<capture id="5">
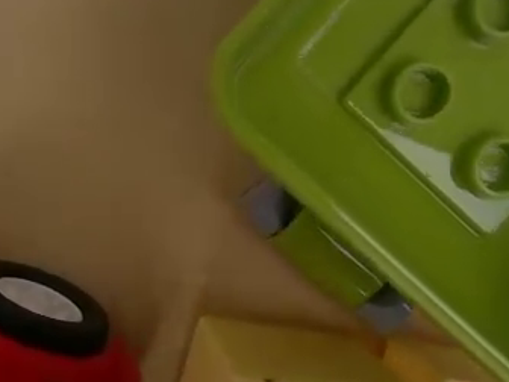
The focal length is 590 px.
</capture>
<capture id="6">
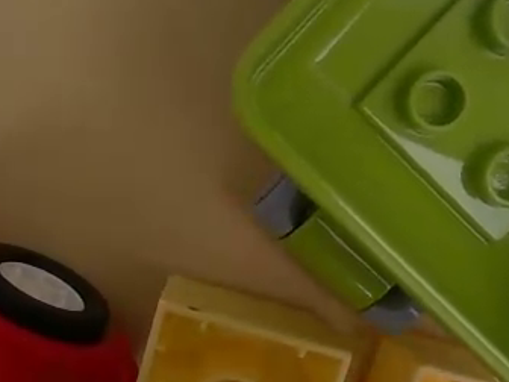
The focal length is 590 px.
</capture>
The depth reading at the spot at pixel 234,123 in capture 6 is 4.5 in.
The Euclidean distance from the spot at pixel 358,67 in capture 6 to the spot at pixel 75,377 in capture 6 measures 2.6 in.
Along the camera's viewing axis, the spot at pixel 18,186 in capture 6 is 4.5 in out.
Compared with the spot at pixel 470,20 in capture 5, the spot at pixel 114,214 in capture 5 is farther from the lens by 0.9 in.
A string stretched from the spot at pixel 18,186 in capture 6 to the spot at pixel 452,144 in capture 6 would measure 3.1 in.
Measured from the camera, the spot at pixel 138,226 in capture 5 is 4.5 in away.
